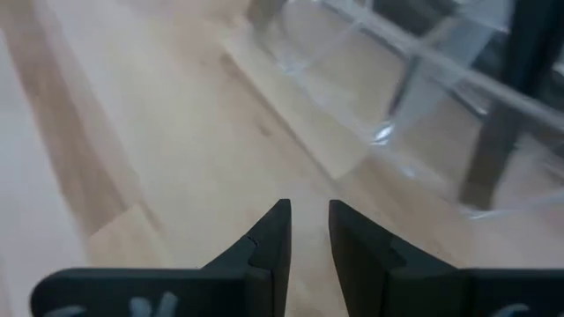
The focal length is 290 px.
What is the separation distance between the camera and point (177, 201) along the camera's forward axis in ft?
0.515

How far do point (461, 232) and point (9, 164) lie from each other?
0.868ft

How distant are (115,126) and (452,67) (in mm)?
204

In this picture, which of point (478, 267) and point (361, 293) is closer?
point (361, 293)

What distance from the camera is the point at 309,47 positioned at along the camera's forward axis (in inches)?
7.09

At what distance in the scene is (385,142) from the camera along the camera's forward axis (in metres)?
0.152

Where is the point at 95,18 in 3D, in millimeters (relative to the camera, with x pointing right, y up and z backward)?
(-145, 110, -219)

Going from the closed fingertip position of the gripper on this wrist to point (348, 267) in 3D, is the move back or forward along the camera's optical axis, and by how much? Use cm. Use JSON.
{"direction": "back", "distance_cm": 2.6}

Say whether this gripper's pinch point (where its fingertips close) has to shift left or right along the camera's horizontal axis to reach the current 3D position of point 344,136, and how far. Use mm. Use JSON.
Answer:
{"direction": "right", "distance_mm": 23}

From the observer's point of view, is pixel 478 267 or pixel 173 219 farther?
pixel 173 219

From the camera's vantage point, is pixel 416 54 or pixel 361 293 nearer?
pixel 361 293

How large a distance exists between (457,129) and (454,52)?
0.150 feet

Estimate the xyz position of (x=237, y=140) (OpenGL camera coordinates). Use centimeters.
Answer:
(-2.6, 1.1, -16.5)

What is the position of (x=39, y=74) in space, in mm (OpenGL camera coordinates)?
(-177, 62, -206)

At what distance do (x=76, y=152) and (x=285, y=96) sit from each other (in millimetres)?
135

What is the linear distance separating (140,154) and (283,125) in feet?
0.286

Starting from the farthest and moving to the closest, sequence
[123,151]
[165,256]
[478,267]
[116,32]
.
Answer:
[116,32]
[123,151]
[165,256]
[478,267]

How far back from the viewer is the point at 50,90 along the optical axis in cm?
19.9

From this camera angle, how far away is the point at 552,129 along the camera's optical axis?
143 mm

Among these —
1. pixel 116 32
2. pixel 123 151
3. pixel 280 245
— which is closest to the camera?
pixel 280 245

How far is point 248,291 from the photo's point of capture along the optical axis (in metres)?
0.037

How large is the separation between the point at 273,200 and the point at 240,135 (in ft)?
0.144

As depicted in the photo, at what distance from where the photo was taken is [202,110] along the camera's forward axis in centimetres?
17.6

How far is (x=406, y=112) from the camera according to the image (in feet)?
0.513

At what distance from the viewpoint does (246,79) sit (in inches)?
7.06

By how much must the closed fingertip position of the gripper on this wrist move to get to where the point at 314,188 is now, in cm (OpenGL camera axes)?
(0.6, 0.3, -4.0)

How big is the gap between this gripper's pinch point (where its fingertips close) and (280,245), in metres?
0.041
